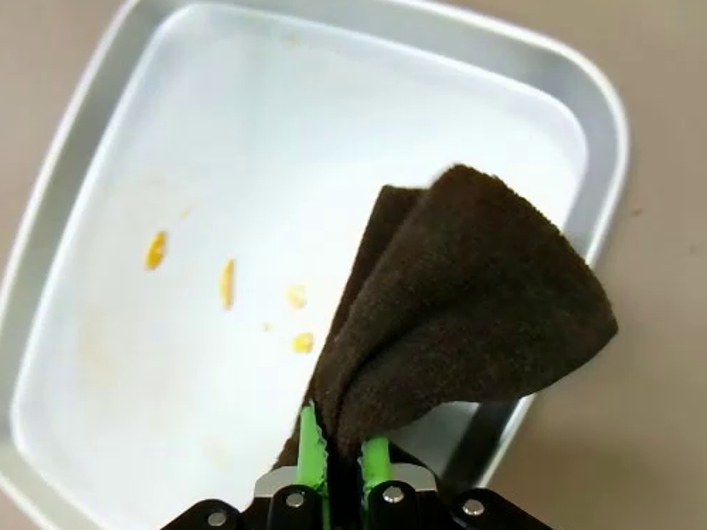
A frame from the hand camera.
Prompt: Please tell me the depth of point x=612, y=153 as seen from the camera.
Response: Close to 20.0cm.

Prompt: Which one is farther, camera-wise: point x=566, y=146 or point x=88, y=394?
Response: Point x=88, y=394.

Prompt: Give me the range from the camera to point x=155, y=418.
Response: About 26.7cm from the camera.

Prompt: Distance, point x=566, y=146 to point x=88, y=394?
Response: About 29.8cm, straight-line.

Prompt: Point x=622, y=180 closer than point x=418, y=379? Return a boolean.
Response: False

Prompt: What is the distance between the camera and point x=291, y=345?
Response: Maybe 24.9cm.

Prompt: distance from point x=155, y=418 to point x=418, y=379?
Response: Close to 19.3cm.

